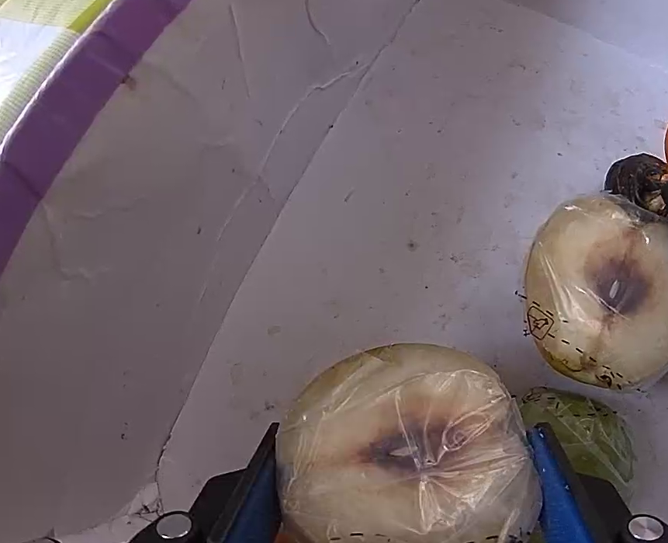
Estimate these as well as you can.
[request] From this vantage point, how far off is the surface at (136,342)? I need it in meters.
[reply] Looks like 0.122 m.
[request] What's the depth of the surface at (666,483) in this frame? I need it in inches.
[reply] It's roughly 5.2 in from the lens.
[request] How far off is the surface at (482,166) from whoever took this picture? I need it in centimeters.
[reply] I'd estimate 18.2 cm.
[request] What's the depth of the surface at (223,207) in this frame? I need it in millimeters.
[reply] Its depth is about 142 mm.
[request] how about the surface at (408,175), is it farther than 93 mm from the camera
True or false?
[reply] True.
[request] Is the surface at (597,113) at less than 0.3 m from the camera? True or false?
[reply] True.
